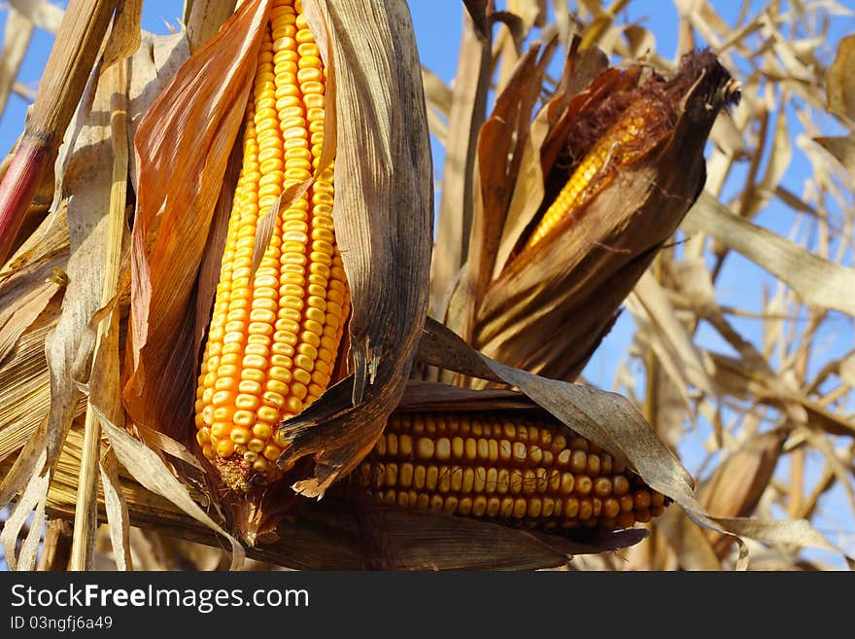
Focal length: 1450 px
**Question:** How much more depth does the dried husk at 595,227 have than the small corn cob at 504,474? Reply in plain English.
**Answer:** The distance from the camera to the dried husk at 595,227 exceeds that to the small corn cob at 504,474 by 127 mm.

**Question:** how far between the dried husk at 595,227 and the small corn cob at 504,474
Reply in plain English.
**Answer:** From the dried husk at 595,227 to the small corn cob at 504,474 it is 180 mm.

**Question:** Looking at this photo, what's the depth of the spot at 238,257? Reply in plain English.
**Answer:** The spot at 238,257 lies at roughly 588 mm from the camera.

